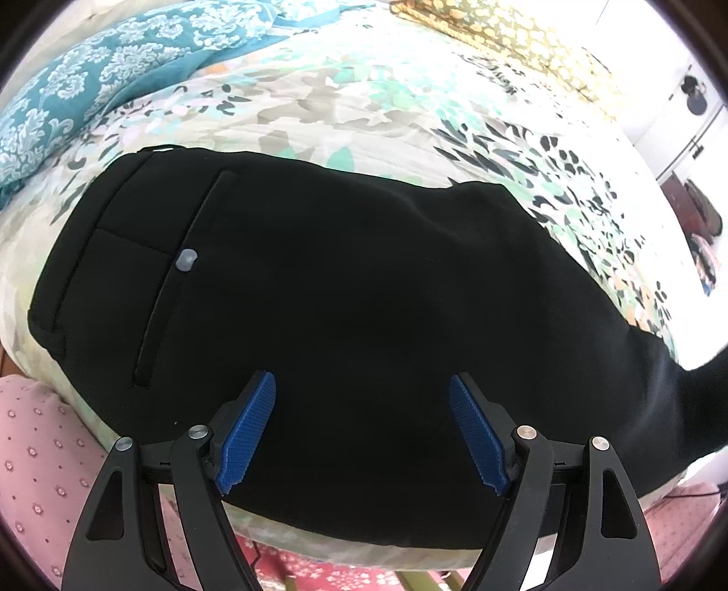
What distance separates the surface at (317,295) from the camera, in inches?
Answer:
4.9 inches.
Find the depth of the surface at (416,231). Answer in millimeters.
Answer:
150 millimeters.
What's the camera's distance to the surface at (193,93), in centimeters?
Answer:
25.5 centimeters.
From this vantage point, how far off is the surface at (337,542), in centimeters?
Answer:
11.0 centimeters.
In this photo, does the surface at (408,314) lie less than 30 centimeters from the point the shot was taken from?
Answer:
Yes.
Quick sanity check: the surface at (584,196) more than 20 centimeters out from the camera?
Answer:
Yes.
